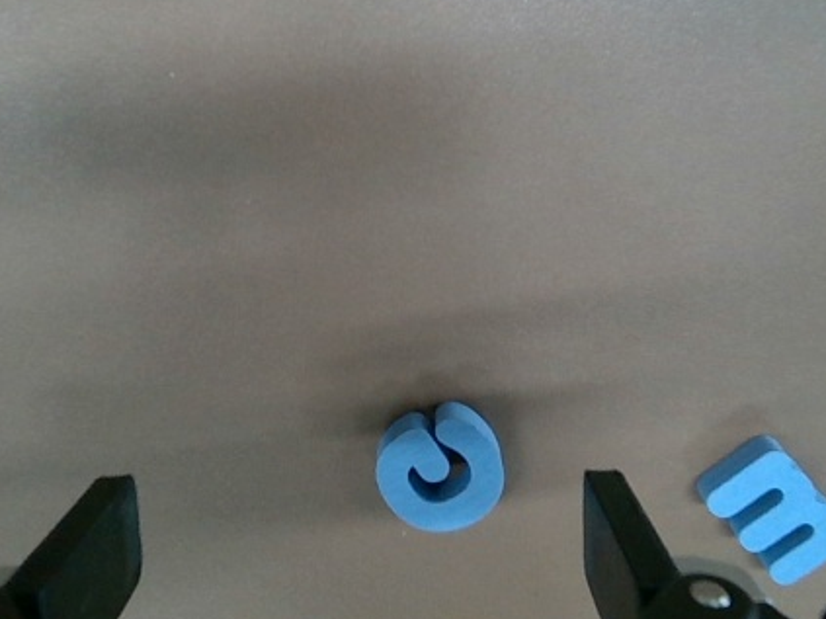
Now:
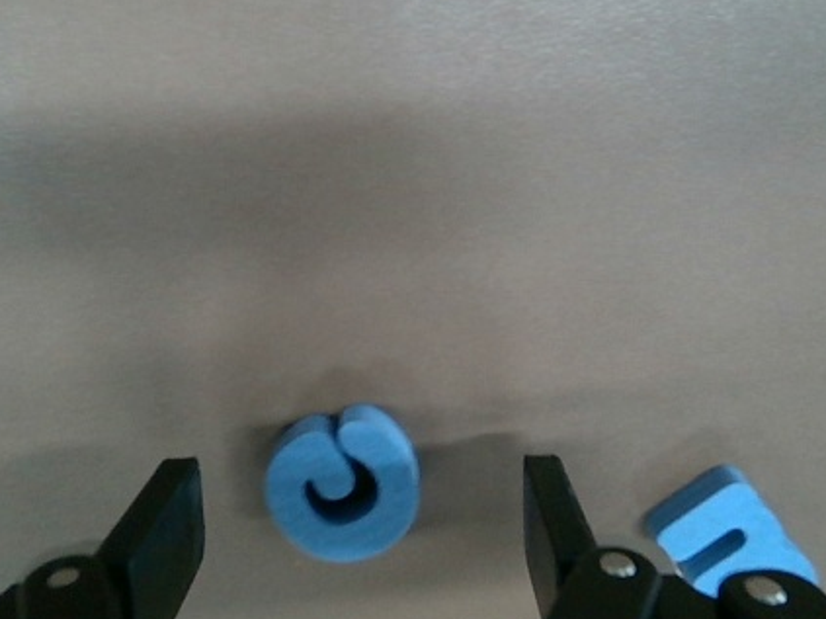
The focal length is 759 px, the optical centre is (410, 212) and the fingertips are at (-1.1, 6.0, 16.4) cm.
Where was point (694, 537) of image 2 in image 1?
[738, 497]
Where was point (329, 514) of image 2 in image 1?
[430, 494]
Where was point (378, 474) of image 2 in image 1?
[470, 459]
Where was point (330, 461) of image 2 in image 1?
[430, 451]
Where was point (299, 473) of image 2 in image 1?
[404, 462]
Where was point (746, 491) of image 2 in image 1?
[783, 457]
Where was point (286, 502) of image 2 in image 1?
[394, 486]
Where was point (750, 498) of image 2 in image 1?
[786, 463]
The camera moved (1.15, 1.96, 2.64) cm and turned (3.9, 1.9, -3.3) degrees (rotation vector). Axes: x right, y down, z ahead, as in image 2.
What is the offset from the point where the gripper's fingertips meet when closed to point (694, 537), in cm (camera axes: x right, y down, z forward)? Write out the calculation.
In image 1: (738, 497)
Lens distortion: small
Corrected for the turn = (738, 497) rotated by (-3.9, -1.9, 3.3) degrees = (699, 571)
Parallax in y = 571 - 537 = 34 px
Pixels from centre = 571 - 212 = 359 px
Depth = (focal length × move down - pixels from centre × move ahead) / parallax = (759 × 1.96 - 359 × 2.64) / 34 = (1487.64 - 947.76) / 34 = 539.88 / 34 = 15.9 cm
Right of the camera = (x - centre x) × depth / focal length = (694 - 410) × 15.9 / 759 = 5.9 cm
Down from the camera = (y - centre y) × depth / focal length = (537 - 212) × 15.9 / 759 = 6.8 cm
From the fingertips = (right, down, depth) - fingertips = (5.9, 6.8, 15.9) - (-1.1, 6.0, 16.4) = (7.0, 0.8, -0.5) cm
Between the fingers? no
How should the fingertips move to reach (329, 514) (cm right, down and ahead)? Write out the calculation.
In image 1: (430, 494)
Lens distortion: small
Corrected for the turn = (430, 494) rotated by (-3.9, -1.9, 3.3) degrees = (387, 554)
Parallax in x = 387 - 329 = 58 px
Pixels from centre = 387 - 410 = -23 px
Depth = (focal length × move right - pixels from centre × move ahead) / parallax = (759 × 1.15 - (-23) × 2.64) / 58 = (872.85 - (-60.72)) / 58 = 933.57 / 58 = 16.1 cm
Right of the camera = (x - centre x) × depth / focal length = (329 - 410) × 16.1 / 759 = -1.7 cm
Down from the camera = (y - centre y) × depth / focal length = (514 - 212) × 16.1 / 759 = 6.4 cm
From the fingertips = (right, down, depth) - fingertips = (-1.7, 6.4, 16.1) - (-1.1, 6.0, 16.4) = (-0.6, 0.4, -0.3) cm
Between the fingers? yes
